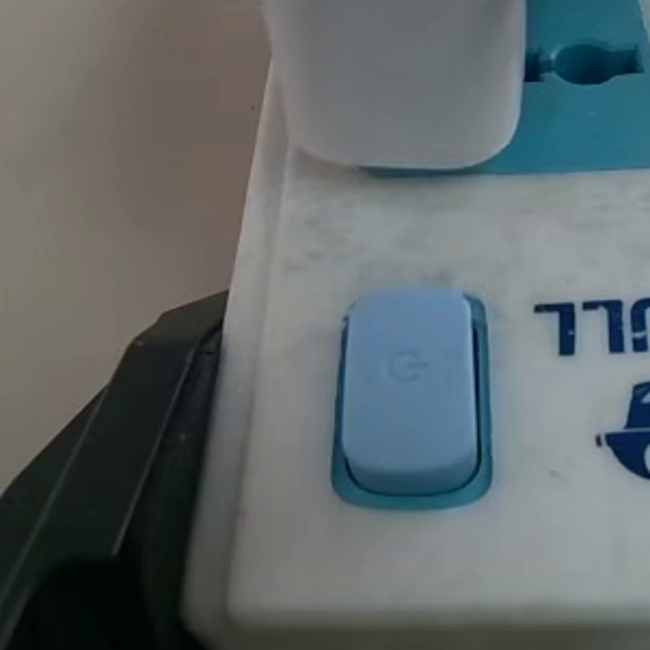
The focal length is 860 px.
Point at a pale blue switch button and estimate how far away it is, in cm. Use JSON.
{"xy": [411, 420], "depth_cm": 7.1}
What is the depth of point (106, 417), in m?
0.07
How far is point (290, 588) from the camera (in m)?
0.07
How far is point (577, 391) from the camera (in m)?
0.07
